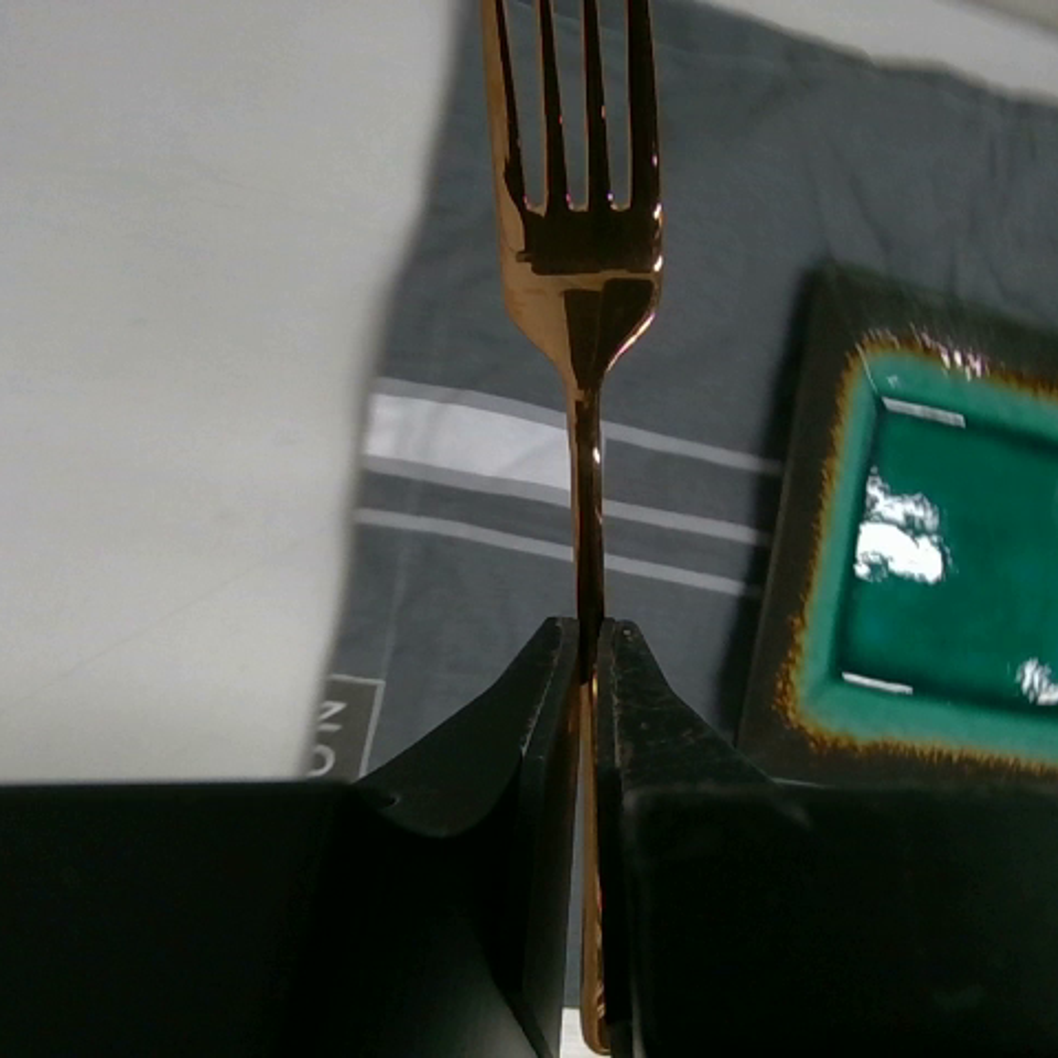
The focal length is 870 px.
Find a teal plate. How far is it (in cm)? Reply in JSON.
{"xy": [984, 605], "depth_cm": 36.4}
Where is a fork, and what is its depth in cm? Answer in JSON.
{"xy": [583, 265], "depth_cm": 12.9}
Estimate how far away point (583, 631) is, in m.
0.145
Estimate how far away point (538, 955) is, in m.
0.080
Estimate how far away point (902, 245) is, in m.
0.362
